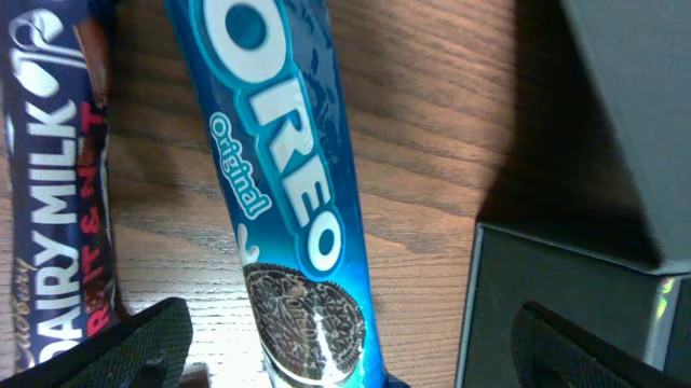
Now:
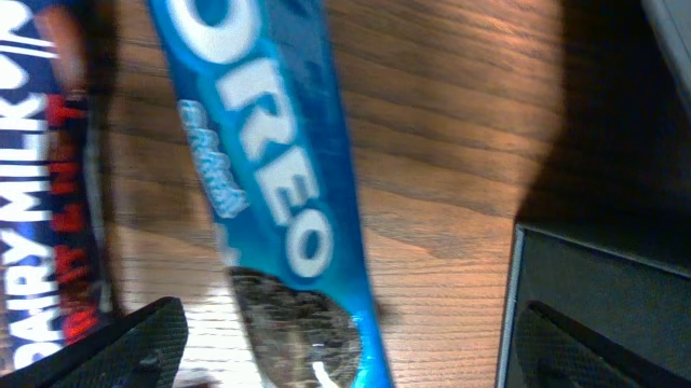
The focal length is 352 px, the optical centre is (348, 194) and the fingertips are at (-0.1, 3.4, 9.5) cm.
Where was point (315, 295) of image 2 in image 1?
[330, 285]
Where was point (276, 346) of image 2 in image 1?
[293, 332]
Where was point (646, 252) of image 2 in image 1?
[583, 245]
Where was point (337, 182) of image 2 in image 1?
[345, 188]
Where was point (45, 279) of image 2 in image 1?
[70, 279]
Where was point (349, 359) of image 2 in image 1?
[356, 340]
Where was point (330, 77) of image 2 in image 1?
[339, 95]
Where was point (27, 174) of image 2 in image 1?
[57, 178]
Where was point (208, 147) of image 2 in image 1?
[240, 155]
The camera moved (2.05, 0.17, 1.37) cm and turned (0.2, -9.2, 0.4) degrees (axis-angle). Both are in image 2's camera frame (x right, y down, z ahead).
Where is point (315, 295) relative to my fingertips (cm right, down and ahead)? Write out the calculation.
Match in image 1: (330, 285)
Lens distortion: small
Corrected for the turn = (330, 285) rotated by (-0.2, 9.2, -0.4) degrees = (387, 287)
Disparity in x = 387 - 315 = 72 px
Pixels from centre = 387 - 348 = 39 px
Depth = (focal length * move right - pixels from centre * move ahead) / disparity = (352 * 2.05 - 39 * 1.37) / 72 = (721.6 - 53.43) / 72 = 668.17 / 72 = 9.3 cm
Right of the camera = (x - centre x) * depth / focal length = (315 - 348) * 9.3 / 352 = -0.9 cm
Down from the camera = (y - centre y) * depth / focal length = (295 - 194) * 9.3 / 352 = 2.7 cm
Offset = (right, down, depth) - fingertips = (-0.9, 2.7, 9.3) - (-0.1, 3.4, 9.5) = (-0.8, -0.7, -0.2) cm
Is that point where the fingertips would close? yes
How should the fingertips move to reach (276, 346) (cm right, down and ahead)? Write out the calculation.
Match in image 1: (293, 332)
Lens distortion: small
Corrected for the turn = (293, 332) rotated by (-0.2, 9.2, -0.4) degrees = (351, 332)
Disparity in x = 351 - 276 = 75 px
Pixels from centre = 351 - 348 = 3 px
Depth = (focal length * move right - pixels from centre * move ahead) / disparity = (352 * 2.05 - 3 * 1.37) / 75 = (721.6 - 4.11) / 75 = 717.49 / 75 = 9.6 cm
Right of the camera = (x - centre x) * depth / focal length = (276 - 348) * 9.6 / 352 = -2.0 cm
Down from the camera = (y - centre y) * depth / focal length = (346 - 194) * 9.6 / 352 = 4.1 cm
Offset = (right, down, depth) - fingertips = (-2.0, 4.1, 9.6) - (-0.1, 3.4, 9.5) = (-1.9, 0.7, 0.1) cm
Is that point where the fingertips would close? yes
